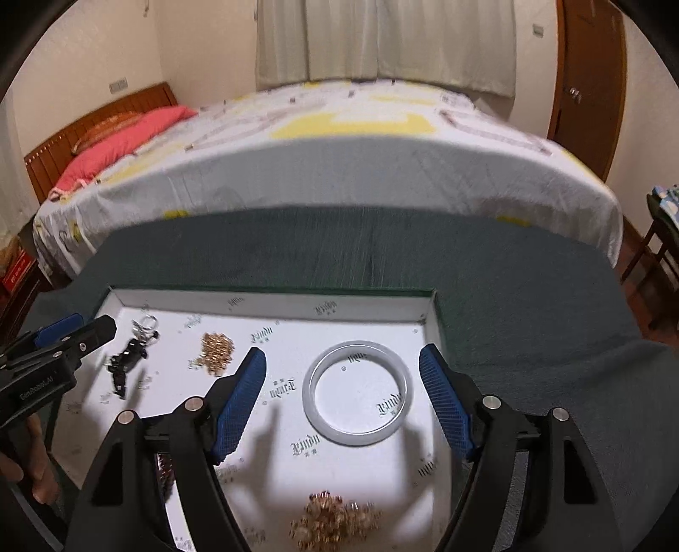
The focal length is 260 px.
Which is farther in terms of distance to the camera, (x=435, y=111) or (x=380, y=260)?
(x=435, y=111)

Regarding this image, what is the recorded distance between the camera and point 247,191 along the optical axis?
359 mm

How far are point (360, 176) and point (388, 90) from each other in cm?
85.2

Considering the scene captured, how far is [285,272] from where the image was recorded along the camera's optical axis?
260mm

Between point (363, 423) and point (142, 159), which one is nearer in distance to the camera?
point (363, 423)

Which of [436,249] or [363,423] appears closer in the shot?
[363,423]

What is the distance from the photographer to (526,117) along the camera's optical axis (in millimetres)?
1161

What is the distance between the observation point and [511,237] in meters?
0.277

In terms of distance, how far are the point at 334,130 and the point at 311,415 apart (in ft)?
1.150

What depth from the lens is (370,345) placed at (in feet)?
0.584

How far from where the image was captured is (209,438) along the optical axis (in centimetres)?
6.0

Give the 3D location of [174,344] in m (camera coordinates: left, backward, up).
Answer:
(0.147, -0.187, -0.052)

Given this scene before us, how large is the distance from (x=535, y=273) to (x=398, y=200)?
19.8 cm

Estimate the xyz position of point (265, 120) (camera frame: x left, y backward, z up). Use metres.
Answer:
(0.183, -0.502, 0.383)

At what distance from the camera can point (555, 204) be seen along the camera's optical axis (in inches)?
11.05

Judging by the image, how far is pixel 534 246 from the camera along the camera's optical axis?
0.264 m

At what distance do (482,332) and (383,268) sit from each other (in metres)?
0.113

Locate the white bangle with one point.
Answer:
[357,401]
